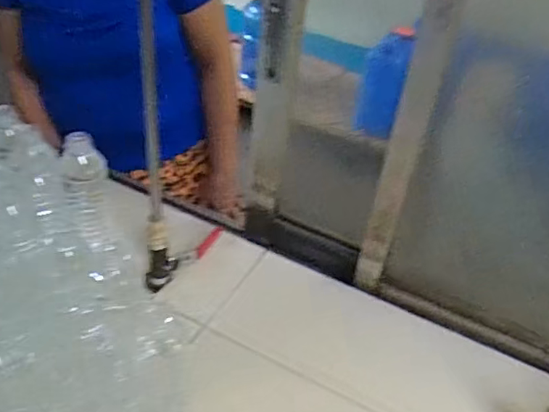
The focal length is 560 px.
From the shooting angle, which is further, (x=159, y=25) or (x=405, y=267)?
(x=159, y=25)

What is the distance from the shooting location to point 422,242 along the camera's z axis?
0.697 metres

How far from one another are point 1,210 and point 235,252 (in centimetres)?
30.5

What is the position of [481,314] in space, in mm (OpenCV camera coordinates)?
(267, 140, 710)

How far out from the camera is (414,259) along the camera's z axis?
712 mm

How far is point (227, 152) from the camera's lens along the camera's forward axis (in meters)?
1.201

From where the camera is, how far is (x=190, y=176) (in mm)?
1180

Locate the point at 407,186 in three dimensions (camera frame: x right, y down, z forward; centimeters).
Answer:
(15.9, -2.3, 65.7)

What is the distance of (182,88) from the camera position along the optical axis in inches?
42.48

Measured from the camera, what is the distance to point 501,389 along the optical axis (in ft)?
2.150

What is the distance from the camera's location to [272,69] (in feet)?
2.308

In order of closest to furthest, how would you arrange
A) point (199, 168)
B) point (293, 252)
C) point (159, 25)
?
point (293, 252) → point (159, 25) → point (199, 168)

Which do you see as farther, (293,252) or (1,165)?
(293,252)

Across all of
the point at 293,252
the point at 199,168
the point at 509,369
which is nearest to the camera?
the point at 509,369

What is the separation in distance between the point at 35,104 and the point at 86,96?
9.7cm

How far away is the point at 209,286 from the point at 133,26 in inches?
19.20

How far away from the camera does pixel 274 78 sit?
71.2 centimetres

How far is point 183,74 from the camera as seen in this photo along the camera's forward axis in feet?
3.491

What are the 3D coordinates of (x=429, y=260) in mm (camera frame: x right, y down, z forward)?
(199, 70, 707)

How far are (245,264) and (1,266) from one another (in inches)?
13.04

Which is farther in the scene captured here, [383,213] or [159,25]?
[159,25]

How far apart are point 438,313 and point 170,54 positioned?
0.655m

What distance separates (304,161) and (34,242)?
36.5cm
